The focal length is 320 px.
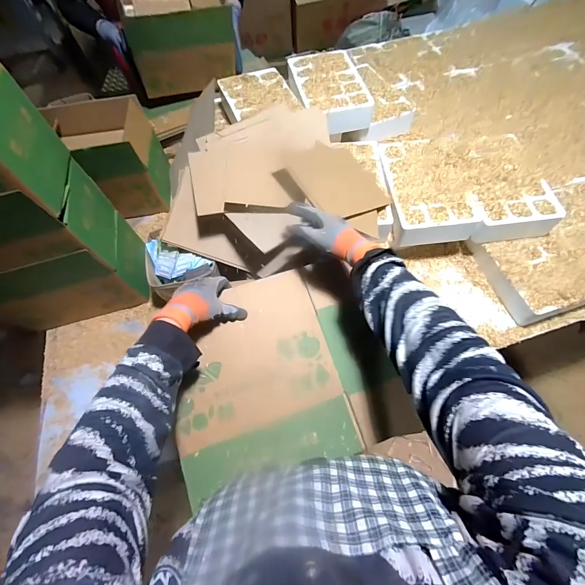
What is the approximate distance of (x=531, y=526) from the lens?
0.20 metres

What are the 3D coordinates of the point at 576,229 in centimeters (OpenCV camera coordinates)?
(71.2, -15.9, 80.2)

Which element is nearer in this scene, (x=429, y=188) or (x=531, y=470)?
(x=531, y=470)

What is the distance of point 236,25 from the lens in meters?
1.10

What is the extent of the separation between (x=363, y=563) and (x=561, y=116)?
1.32 meters

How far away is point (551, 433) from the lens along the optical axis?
0.873 feet

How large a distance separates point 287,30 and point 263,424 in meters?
2.50

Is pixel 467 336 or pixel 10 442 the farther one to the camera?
pixel 10 442

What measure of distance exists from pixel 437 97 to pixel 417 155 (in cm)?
40.6

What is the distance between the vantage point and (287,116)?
77.7 centimetres

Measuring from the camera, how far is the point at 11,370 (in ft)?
5.69

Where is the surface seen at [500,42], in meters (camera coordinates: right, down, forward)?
(0.830, -1.002, 1.277)

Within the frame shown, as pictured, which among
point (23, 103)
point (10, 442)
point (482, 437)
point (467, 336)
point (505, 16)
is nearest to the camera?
point (482, 437)

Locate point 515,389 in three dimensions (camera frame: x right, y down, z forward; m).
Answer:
(0.220, 0.095, 0.314)

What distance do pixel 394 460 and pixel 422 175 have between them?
27.66 inches

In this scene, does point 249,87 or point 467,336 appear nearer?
point 467,336

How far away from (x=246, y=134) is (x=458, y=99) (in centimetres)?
76.3

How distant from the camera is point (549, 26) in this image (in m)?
1.25

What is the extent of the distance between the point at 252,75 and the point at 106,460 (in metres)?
1.01

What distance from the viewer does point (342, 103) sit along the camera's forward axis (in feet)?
2.85

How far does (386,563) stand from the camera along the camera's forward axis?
232 mm

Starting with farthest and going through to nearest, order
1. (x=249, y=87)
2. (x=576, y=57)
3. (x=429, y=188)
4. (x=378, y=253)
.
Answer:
(x=576, y=57), (x=249, y=87), (x=429, y=188), (x=378, y=253)

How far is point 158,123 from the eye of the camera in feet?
3.49
